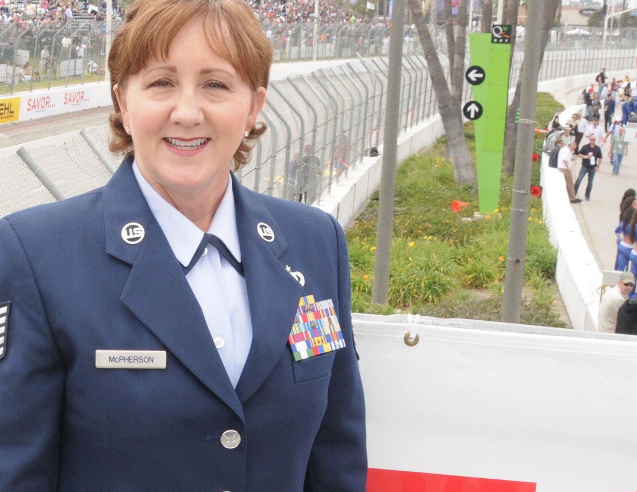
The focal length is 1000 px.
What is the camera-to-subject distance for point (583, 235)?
1944cm

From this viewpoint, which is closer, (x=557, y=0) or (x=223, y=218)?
(x=223, y=218)

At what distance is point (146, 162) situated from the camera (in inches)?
74.8

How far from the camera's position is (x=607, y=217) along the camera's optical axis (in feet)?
71.2

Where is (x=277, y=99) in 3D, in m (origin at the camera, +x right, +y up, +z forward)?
(-0.60, 2.13, 14.51)

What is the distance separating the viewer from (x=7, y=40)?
29.0 meters

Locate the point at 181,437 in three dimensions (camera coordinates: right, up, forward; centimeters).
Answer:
(-25, -34, 180)

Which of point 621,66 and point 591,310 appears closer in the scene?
point 591,310

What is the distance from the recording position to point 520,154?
1316 centimetres

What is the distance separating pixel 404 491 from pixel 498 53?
1804cm

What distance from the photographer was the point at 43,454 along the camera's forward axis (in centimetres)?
177

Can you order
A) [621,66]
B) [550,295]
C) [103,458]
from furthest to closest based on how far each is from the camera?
1. [621,66]
2. [550,295]
3. [103,458]

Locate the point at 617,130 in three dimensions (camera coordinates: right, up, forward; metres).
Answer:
(8.08, 3.15, 27.92)

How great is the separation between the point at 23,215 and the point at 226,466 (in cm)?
60

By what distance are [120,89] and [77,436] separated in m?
0.67

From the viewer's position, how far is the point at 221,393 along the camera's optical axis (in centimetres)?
179

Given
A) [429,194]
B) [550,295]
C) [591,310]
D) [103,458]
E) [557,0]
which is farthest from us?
[557,0]

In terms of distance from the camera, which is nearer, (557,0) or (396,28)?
(396,28)

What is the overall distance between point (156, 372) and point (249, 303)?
239 millimetres

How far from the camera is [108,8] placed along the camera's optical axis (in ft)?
117

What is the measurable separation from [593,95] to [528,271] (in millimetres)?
24954

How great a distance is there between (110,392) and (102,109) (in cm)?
3466

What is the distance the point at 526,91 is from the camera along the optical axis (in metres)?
13.5
